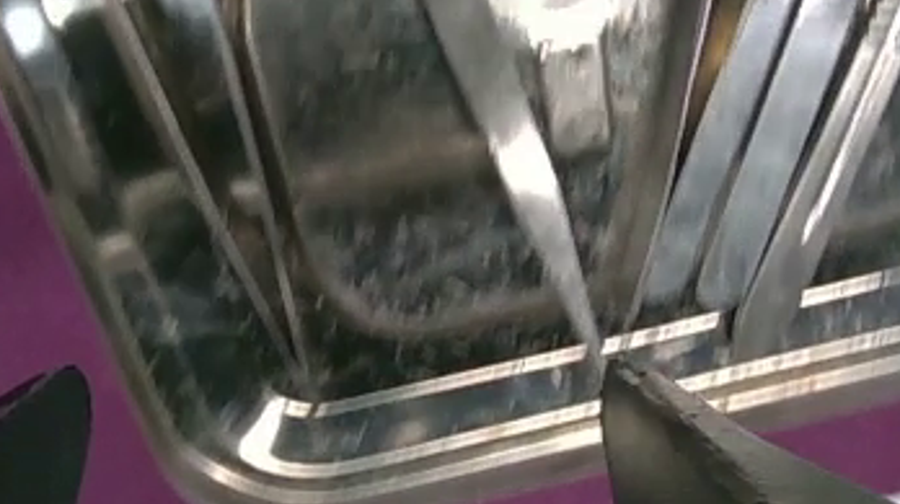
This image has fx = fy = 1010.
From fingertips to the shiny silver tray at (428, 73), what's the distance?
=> Around 0.057 m, I'd say.
